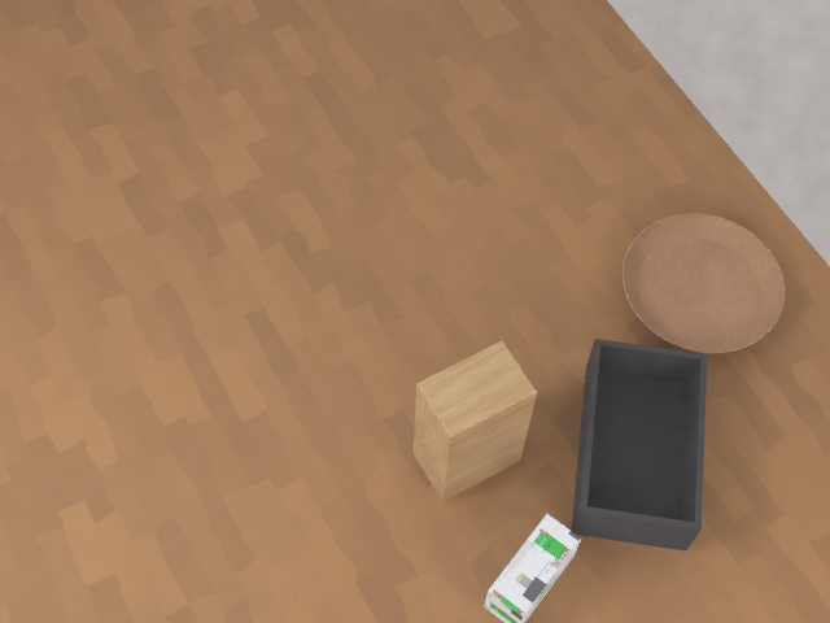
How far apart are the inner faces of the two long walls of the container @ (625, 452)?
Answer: 82 mm
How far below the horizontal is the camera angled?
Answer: 61°
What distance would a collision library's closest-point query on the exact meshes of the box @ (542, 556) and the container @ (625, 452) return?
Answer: 14 mm
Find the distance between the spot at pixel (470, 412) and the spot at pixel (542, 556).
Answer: 132 mm
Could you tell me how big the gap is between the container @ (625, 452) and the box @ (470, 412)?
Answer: 47 mm
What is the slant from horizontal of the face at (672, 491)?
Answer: 0°
